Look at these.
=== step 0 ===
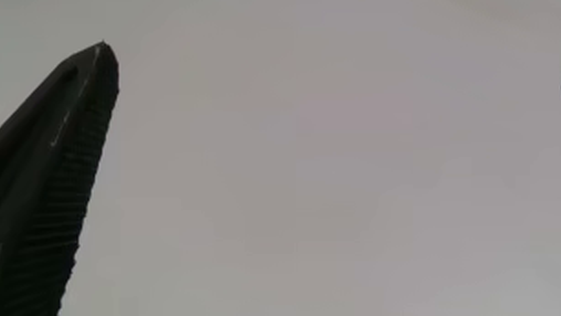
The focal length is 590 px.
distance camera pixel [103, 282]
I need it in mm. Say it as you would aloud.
two hundred sixty-three millimetres

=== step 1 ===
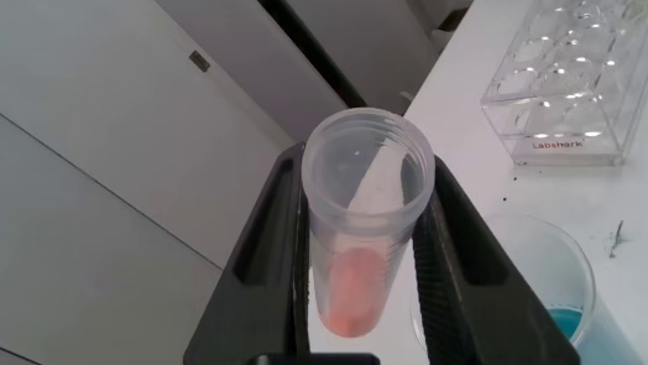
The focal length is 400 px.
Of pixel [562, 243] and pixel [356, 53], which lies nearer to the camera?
pixel [562, 243]

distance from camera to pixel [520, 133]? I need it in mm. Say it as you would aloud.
three hundred thirteen millimetres

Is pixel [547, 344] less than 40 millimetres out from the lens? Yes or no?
no

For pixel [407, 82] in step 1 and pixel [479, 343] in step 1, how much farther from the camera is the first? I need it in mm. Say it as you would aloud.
one thousand six hundred fifty-five millimetres

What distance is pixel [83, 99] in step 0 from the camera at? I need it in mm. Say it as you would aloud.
ninety-nine millimetres

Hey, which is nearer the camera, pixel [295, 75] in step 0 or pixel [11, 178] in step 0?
pixel [11, 178] in step 0

